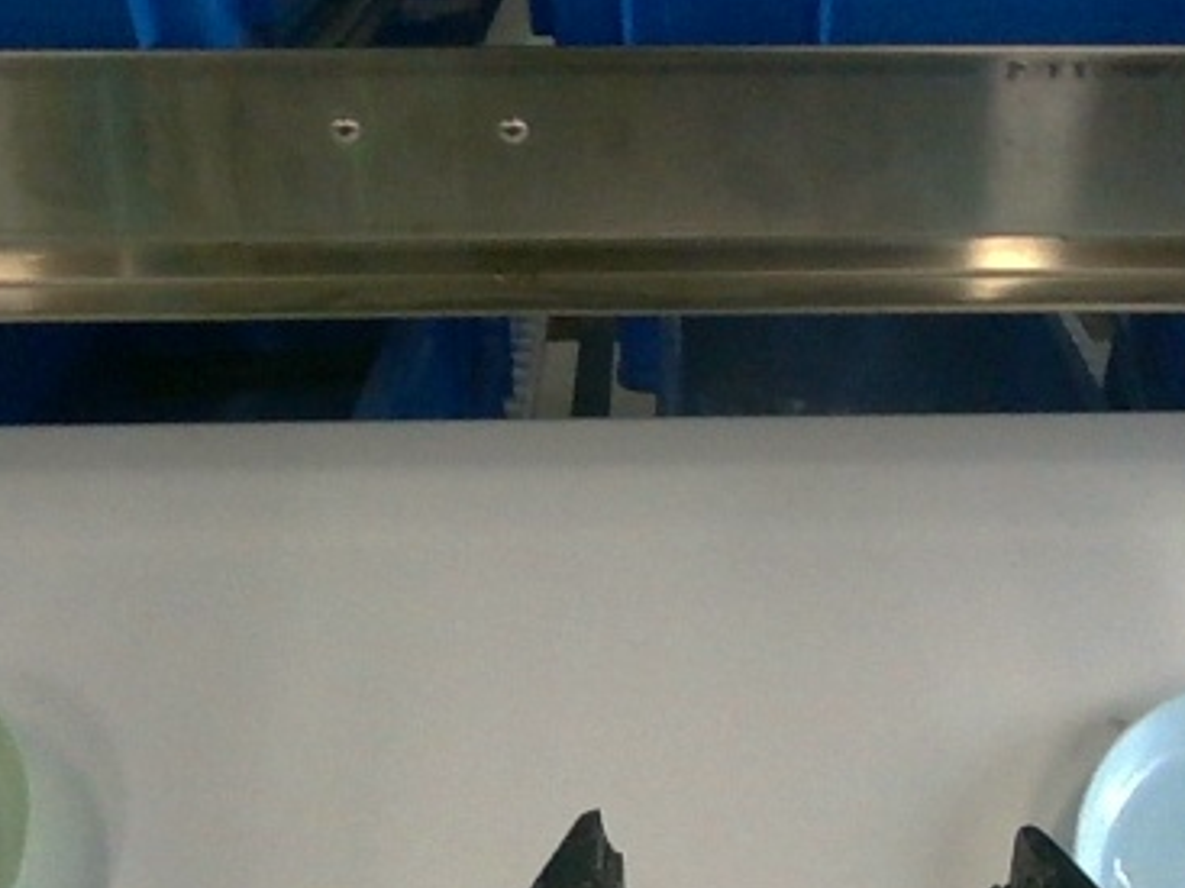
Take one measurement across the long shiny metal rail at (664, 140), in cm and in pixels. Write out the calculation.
Physical size ≈ 8.9 cm
Edge pixels: (664, 49), (665, 310)
Size in the image = √((665 - 664)² + (310 - 49)²) = 261 px
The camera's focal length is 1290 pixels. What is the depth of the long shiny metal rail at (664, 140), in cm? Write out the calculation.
Depth = focal length × physical size / size in the image = 1290 × 8.9 / 261 = 44.0 cm
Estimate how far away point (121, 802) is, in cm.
43.5
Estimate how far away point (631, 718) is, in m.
0.47
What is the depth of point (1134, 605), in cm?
51.0
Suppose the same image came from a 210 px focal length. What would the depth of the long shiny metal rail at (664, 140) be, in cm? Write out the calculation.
Depth = focal length × physical size / size in the image = 210 × 8.9 / 261 = 7.2 cm
